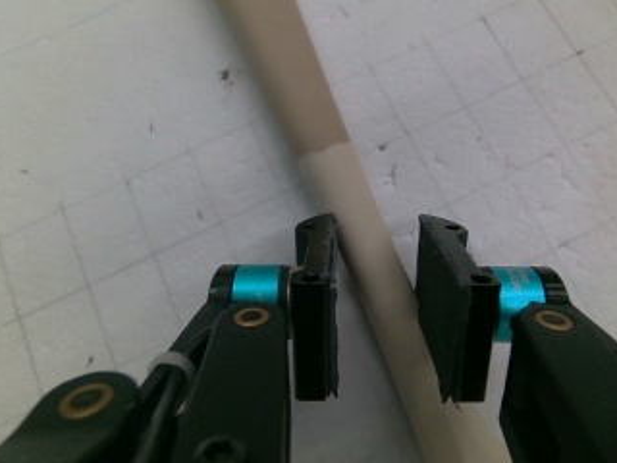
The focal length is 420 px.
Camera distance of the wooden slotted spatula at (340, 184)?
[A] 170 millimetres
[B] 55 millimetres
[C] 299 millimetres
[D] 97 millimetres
D
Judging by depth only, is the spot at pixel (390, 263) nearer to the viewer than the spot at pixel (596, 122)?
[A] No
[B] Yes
B
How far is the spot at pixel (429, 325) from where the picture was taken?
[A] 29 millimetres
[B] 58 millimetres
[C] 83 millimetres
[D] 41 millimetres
C
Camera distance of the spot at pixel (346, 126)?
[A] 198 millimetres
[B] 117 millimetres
B
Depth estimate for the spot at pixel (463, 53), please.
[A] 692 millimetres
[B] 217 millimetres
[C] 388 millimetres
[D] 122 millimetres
D
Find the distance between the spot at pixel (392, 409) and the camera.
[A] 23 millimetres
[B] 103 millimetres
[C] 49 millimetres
B
